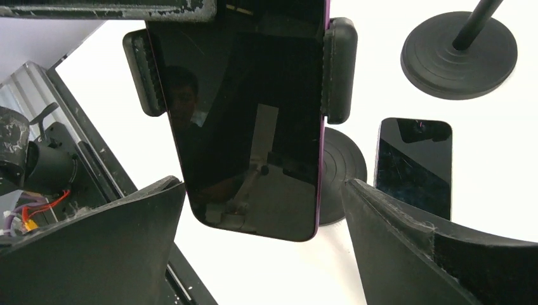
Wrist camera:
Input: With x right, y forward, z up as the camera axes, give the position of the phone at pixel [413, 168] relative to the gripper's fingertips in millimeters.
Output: (153, 129, 1)
